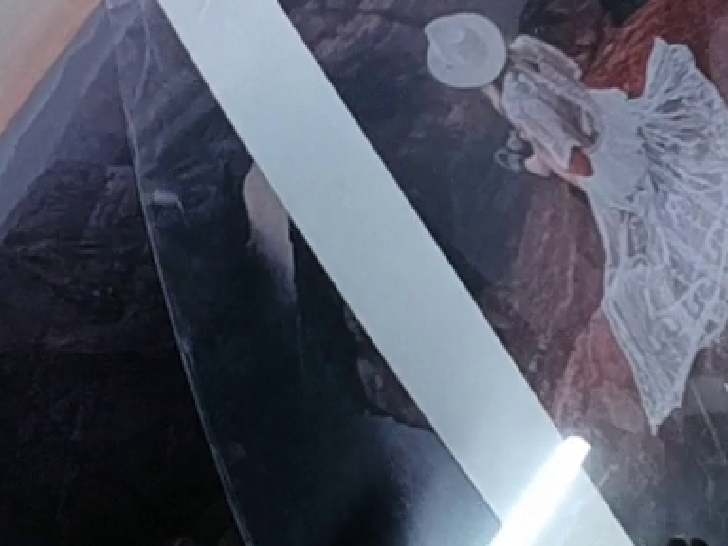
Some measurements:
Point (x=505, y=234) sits 15.0 centimeters from the camera.
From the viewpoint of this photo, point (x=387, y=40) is 15.0 centimeters away.
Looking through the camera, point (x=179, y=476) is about 12.0 centimeters away.
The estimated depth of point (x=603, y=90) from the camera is 16.8 centimeters.
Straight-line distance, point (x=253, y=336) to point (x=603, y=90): 11.7 centimeters.
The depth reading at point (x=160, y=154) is 13.0 centimeters.
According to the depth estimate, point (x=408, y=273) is 14.1 centimeters from the camera.
